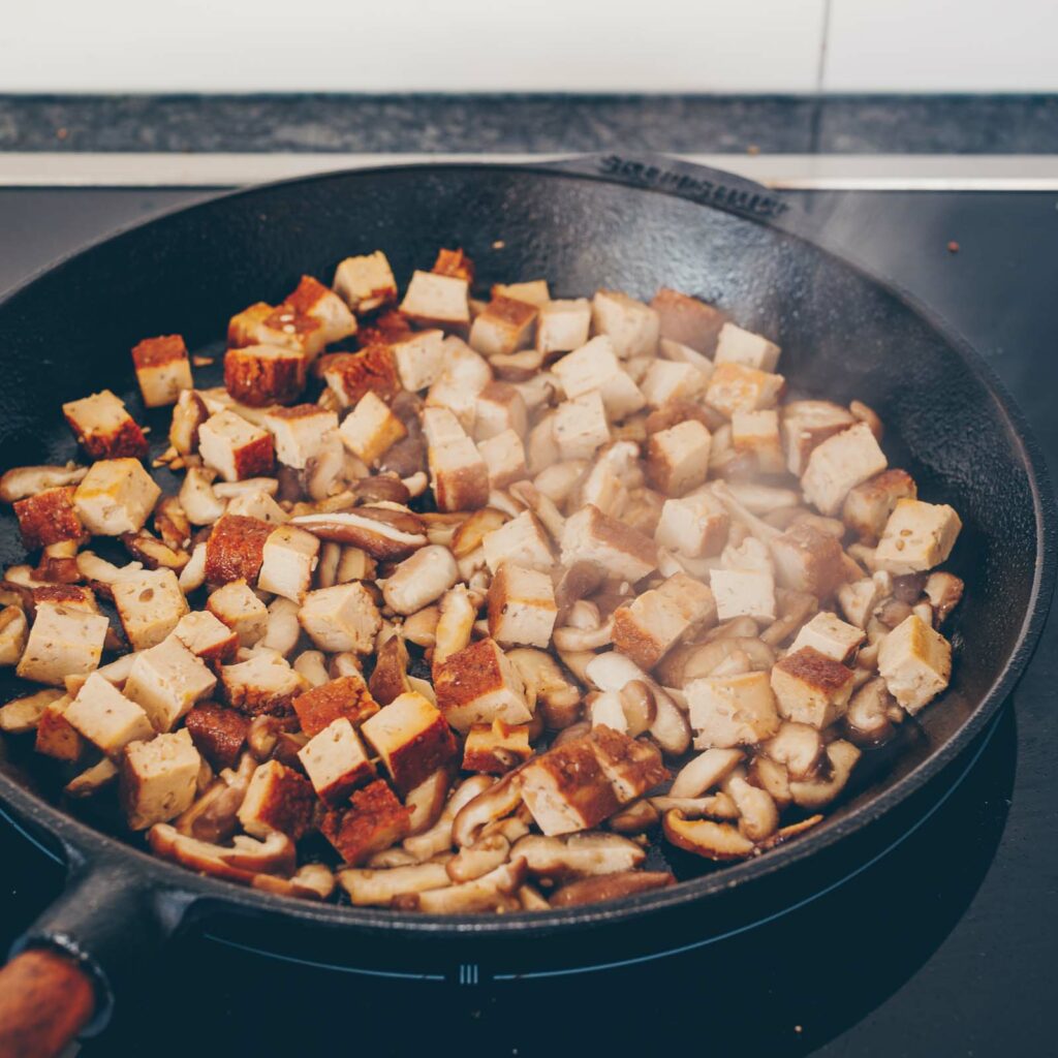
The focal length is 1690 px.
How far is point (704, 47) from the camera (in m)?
0.60
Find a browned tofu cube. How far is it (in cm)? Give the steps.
Location: (480, 688)
Opposite edges: (434, 672), (532, 705)
Apparent size = sqrt((532 - 434)^2 + (705 - 672)^2) = 103 px
True size: about 2.5 cm
Depth = focal length * true size / apparent size = 1690 * 2.5 / 103 = 41.0 cm
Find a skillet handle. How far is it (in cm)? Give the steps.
Location: (685, 183)
Opposite edges: (547, 164), (790, 207)
Apparent size = sqrt((790 - 547)^2 + (207 - 164)^2) = 247 px
True size: about 7.3 cm
Depth = focal length * true size / apparent size = 1690 * 7.3 / 247 = 49.9 cm
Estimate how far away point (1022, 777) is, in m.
0.40
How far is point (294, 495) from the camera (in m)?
0.47
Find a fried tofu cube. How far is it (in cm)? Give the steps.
Location: (914, 663)
Opposite edges: (913, 614), (916, 712)
Apparent size = sqrt((916 - 913)^2 + (712 - 614)^2) = 98 px
True size: about 2.4 cm
Depth = focal length * true size / apparent size = 1690 * 2.4 / 98 = 41.4 cm
